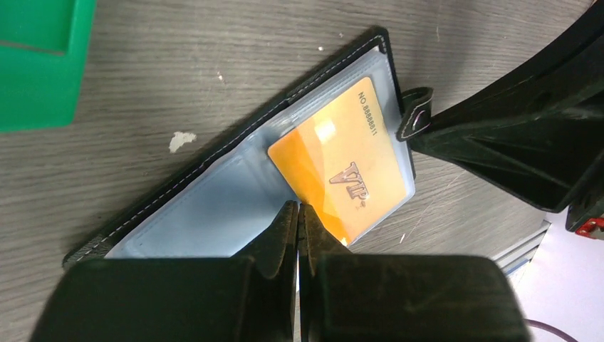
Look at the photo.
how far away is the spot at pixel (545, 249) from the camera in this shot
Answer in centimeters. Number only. 50.2
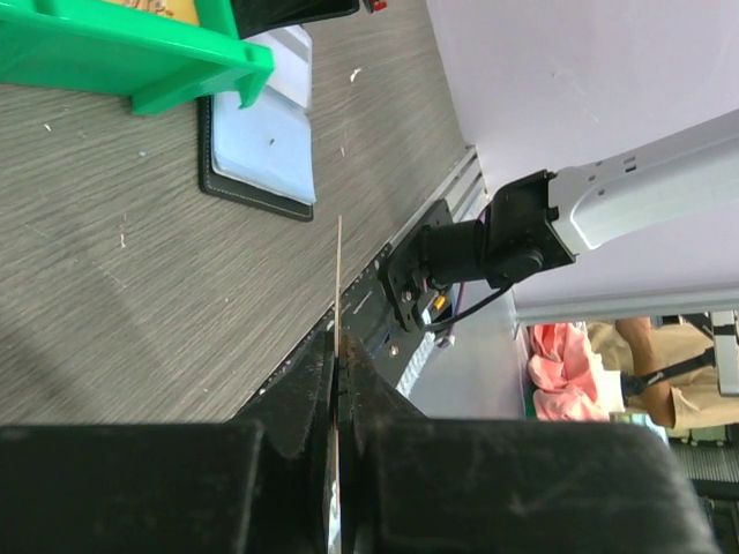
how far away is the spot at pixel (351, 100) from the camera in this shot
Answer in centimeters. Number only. 45.0
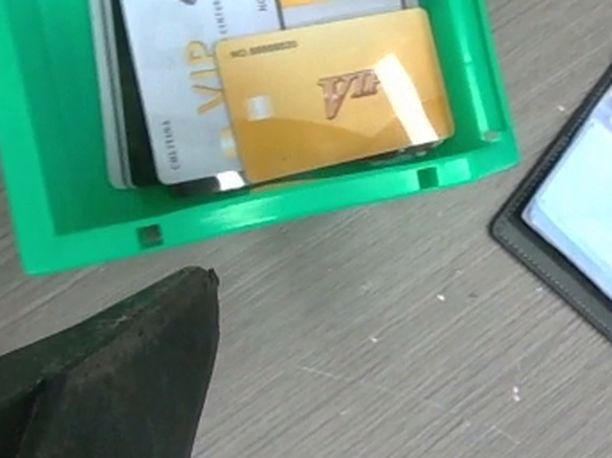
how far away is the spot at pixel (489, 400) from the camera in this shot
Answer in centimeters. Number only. 34.1
